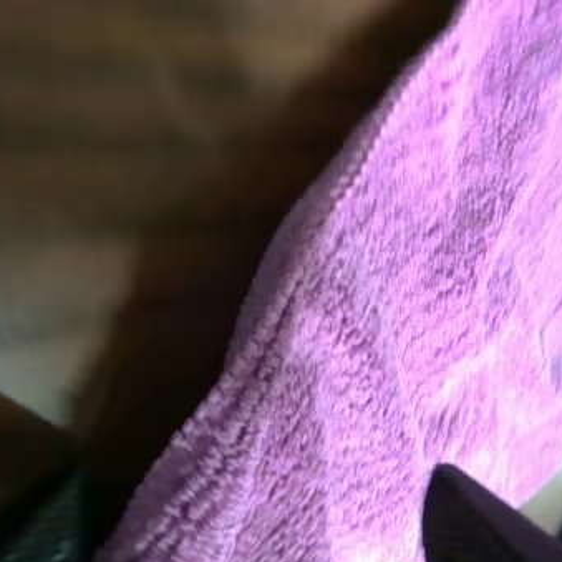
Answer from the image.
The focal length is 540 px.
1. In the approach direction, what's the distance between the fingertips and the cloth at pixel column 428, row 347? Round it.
0.06 meters.
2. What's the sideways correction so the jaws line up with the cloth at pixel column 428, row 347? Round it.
0.05 meters to the right.
